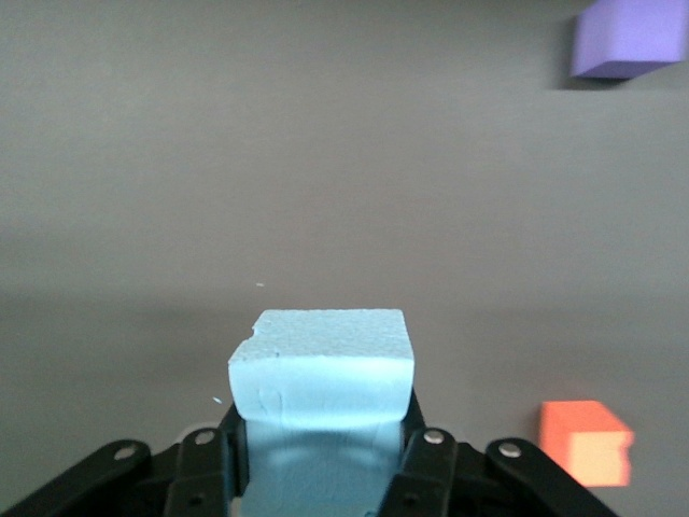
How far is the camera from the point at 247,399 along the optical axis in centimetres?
12.7

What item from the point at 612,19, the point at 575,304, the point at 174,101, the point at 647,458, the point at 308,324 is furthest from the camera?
the point at 647,458

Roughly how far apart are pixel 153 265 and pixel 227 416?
368 mm

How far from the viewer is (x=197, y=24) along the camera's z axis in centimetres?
40.7

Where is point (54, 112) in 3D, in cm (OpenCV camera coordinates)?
(-30.1, -15.1, 42.3)

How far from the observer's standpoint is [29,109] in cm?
42.3

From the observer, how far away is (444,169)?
43.3 cm

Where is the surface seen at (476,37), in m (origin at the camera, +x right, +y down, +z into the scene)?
(0.128, -0.221, 0.410)

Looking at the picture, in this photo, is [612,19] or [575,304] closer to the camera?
[612,19]

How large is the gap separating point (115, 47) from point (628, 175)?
541mm

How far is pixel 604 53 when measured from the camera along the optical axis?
36.4cm

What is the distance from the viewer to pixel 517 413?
1.588ft

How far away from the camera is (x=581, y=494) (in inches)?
3.58

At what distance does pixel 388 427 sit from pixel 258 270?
0.346m

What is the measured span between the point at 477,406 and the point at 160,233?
406 millimetres

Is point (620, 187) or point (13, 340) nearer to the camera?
point (620, 187)

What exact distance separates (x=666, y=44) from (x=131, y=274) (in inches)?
22.01

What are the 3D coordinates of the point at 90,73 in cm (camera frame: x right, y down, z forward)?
(-25.9, -18.8, 41.6)

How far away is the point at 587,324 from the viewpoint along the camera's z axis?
46.4cm

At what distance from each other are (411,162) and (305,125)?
0.380 ft

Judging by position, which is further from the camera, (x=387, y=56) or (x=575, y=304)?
(x=575, y=304)

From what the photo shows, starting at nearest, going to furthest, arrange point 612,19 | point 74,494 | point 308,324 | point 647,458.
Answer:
point 74,494 < point 308,324 < point 612,19 < point 647,458

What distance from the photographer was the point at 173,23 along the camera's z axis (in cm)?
40.7
